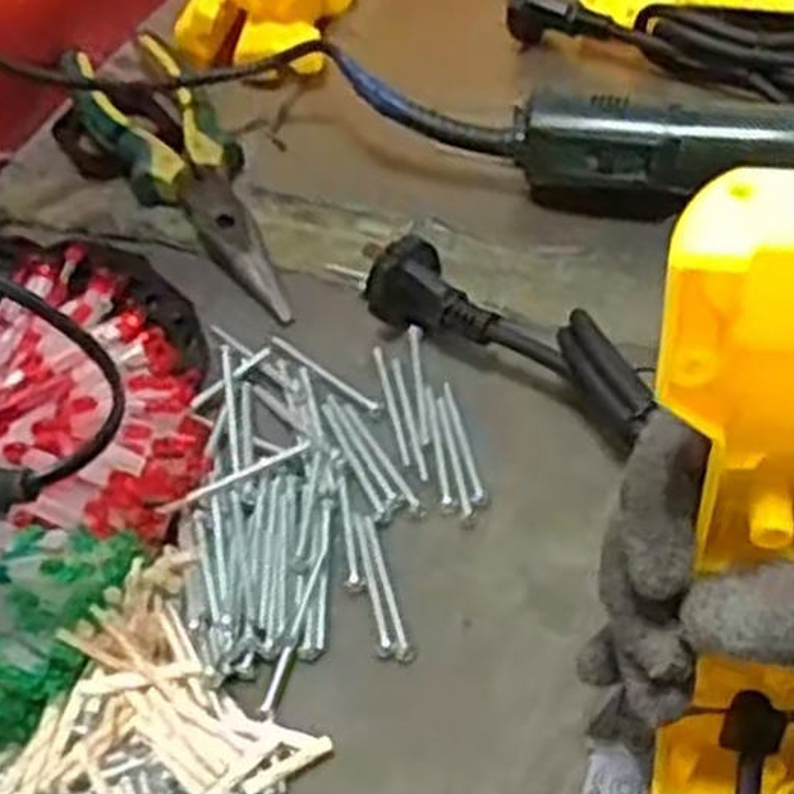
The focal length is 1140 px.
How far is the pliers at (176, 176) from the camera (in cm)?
48.8
